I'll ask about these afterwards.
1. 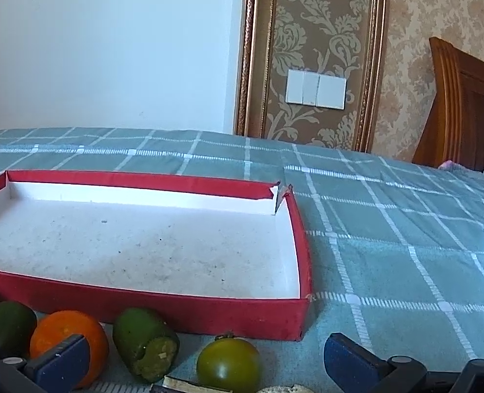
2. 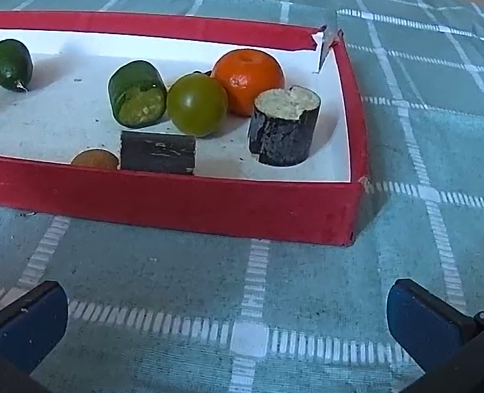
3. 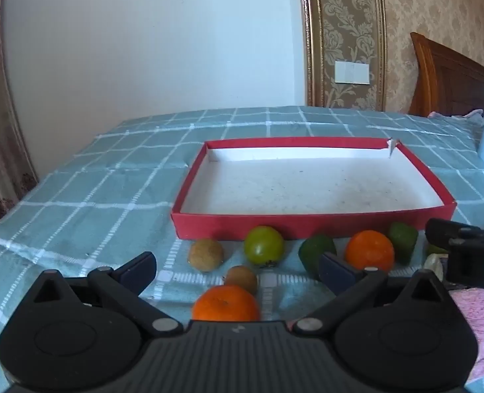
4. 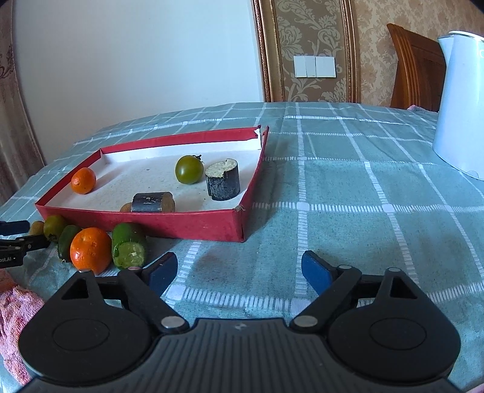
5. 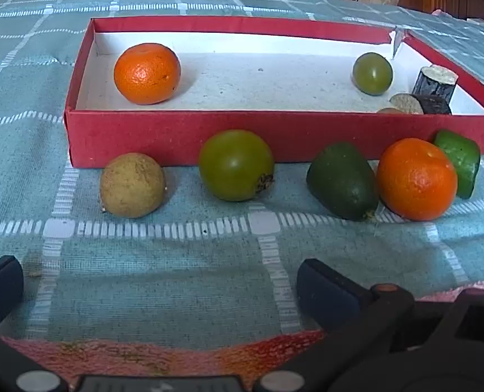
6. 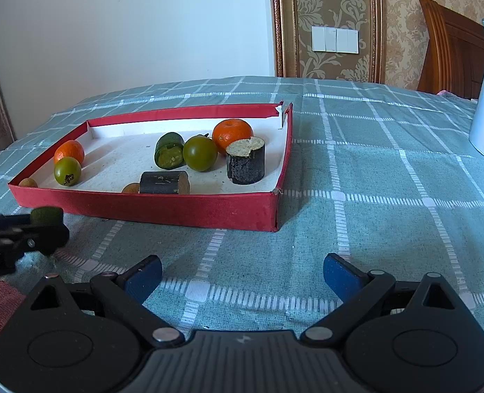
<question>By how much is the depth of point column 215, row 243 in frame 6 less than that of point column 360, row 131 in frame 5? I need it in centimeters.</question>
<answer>4.3 cm</answer>
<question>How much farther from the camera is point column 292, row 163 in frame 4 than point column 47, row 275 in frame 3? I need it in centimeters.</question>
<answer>21.5 cm</answer>
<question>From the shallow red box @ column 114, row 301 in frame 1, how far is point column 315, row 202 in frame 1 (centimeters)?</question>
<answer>29.8 cm</answer>
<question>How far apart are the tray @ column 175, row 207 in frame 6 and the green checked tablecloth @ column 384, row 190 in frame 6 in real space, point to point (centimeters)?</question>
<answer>18.1 cm</answer>
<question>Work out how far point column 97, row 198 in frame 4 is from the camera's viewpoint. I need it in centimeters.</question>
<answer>27.9 cm</answer>
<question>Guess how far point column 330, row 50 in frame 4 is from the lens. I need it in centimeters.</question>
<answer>69.0 cm</answer>
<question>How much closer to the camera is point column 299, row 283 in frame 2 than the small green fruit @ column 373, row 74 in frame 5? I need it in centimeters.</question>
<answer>11.0 cm</answer>
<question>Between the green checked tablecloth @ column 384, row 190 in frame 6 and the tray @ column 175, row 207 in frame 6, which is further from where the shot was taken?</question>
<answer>the green checked tablecloth</answer>
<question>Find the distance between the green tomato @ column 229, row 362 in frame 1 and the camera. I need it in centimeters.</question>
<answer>16.5 cm</answer>
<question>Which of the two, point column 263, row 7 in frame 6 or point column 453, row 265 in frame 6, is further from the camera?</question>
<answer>point column 263, row 7 in frame 6</answer>
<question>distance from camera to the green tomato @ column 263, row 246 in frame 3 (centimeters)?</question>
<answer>19.7 cm</answer>
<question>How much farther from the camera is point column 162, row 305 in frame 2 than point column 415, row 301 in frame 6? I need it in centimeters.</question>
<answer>12.3 cm</answer>
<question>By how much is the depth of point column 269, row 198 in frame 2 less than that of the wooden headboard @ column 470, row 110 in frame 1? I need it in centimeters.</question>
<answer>81.8 cm</answer>
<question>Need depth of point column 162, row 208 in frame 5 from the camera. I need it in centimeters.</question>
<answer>18.8 cm</answer>
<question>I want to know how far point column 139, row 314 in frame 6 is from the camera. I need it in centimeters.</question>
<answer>6.3 cm</answer>
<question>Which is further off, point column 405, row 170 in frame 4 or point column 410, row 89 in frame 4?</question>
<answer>point column 410, row 89 in frame 4</answer>
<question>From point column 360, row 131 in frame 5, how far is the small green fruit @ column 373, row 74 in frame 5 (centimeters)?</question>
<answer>11.5 cm</answer>
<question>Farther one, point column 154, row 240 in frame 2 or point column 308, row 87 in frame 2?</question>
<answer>point column 308, row 87 in frame 2</answer>
